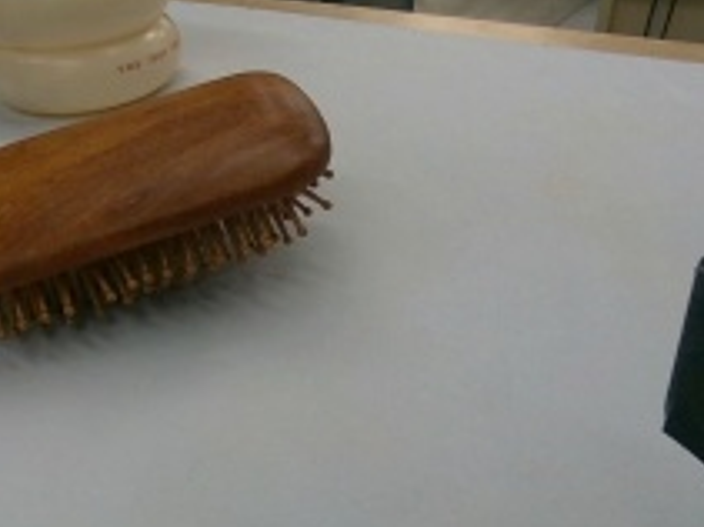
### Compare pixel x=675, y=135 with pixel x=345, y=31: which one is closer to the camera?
Pixel x=675, y=135

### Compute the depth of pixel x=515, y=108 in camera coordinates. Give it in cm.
34.3 cm

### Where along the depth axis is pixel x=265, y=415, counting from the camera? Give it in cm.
18.1 cm

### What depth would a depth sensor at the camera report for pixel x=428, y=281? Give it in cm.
23.0 cm

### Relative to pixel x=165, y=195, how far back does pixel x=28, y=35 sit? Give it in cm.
13.4 cm

